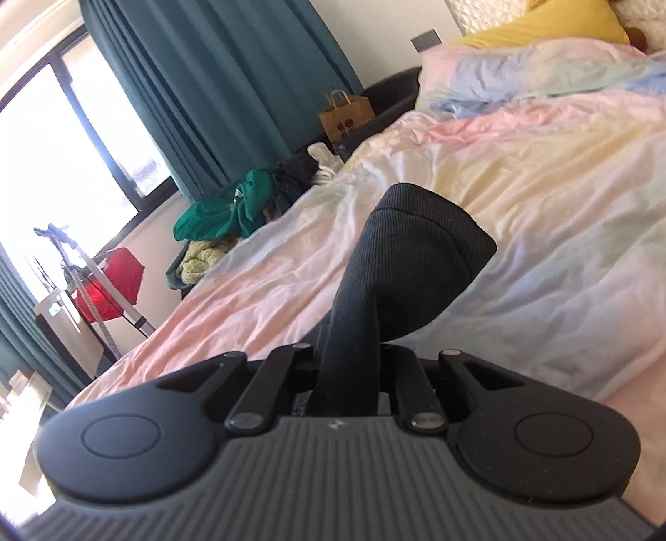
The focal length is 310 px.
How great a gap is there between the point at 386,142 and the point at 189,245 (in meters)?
1.097

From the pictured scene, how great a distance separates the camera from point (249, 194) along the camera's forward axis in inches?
49.27

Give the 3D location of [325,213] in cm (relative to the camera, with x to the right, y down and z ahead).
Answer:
(-2.6, -8.1, 57.4)

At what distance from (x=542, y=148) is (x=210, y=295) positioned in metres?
0.614

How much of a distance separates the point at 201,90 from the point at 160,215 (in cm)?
72.7

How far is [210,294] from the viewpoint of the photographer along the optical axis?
546mm

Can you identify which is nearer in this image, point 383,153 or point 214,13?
point 383,153

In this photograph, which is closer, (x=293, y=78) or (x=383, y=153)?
(x=383, y=153)

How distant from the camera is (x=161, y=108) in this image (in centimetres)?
129.0

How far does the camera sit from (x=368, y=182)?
0.598 meters

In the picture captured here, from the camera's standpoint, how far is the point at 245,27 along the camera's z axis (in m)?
1.415

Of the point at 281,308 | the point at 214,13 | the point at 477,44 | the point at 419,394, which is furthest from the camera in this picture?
the point at 214,13

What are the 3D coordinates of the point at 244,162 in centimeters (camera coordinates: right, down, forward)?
(-51.7, -51.9, 159.0)

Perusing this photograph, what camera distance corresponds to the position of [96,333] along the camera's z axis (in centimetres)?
102.3

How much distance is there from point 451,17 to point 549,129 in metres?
1.046

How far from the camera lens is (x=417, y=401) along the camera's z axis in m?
0.063

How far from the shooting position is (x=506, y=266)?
0.912 feet

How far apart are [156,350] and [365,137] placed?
0.993m

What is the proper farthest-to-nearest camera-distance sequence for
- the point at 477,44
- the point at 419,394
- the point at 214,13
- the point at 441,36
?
the point at 214,13
the point at 441,36
the point at 477,44
the point at 419,394

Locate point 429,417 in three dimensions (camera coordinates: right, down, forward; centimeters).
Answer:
(1.9, 3.4, 5.7)

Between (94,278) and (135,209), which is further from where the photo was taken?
(135,209)

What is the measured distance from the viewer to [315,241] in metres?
0.532

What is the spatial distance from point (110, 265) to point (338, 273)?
1.214 m
